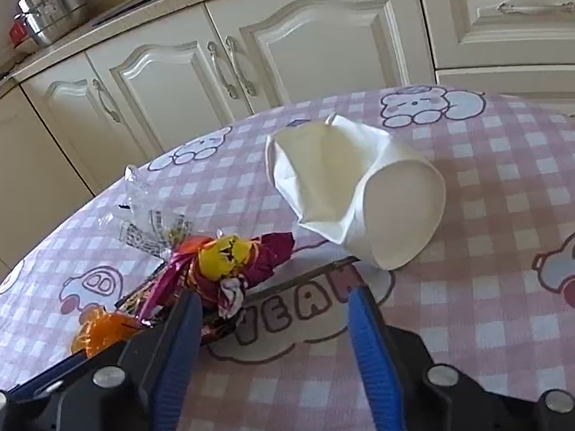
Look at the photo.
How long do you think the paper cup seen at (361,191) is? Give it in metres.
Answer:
About 0.096 m.
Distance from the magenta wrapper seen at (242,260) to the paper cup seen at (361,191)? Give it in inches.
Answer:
About 2.4 in.
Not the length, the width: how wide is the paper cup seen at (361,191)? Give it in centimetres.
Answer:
About 6.1 cm.
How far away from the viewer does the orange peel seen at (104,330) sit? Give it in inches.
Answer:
About 6.9 in.
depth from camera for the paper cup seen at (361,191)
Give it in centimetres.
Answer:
About 16.6 cm.
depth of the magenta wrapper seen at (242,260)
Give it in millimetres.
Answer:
About 179 mm.
